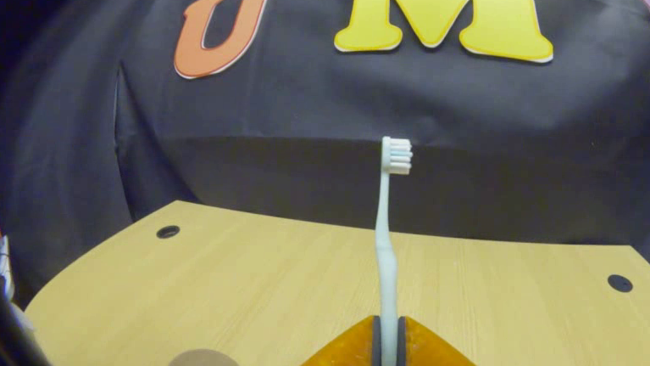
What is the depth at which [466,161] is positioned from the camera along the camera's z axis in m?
0.393

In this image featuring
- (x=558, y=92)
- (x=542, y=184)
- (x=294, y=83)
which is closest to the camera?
(x=558, y=92)

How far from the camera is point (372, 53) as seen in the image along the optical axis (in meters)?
0.407

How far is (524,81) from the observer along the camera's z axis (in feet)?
1.006

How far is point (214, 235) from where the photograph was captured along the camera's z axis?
0.498 m

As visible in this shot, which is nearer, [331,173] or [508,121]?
[508,121]

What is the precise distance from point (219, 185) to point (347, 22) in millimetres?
487

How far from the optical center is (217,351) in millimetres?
225

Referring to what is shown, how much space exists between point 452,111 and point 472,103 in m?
0.036

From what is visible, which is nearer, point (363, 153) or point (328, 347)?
point (328, 347)

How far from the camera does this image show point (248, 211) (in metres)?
0.628

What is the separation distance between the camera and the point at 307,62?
18.06 inches

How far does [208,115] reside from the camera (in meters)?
0.583

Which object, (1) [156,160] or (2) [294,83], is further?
(1) [156,160]

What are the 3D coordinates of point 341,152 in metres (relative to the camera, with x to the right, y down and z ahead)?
(0.029, -0.061, 0.478)

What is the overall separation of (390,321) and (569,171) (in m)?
0.429

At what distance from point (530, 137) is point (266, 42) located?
0.527 m

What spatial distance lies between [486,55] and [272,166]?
453 mm

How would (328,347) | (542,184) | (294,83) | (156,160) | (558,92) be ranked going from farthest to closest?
(156,160)
(294,83)
(542,184)
(558,92)
(328,347)

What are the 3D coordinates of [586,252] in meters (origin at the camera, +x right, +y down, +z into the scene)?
(0.483, 0.142, 0.319)

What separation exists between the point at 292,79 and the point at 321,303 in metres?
0.425

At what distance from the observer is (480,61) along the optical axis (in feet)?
1.091

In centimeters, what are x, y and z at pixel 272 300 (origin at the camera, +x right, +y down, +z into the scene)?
(-7.4, 16.5, 31.6)
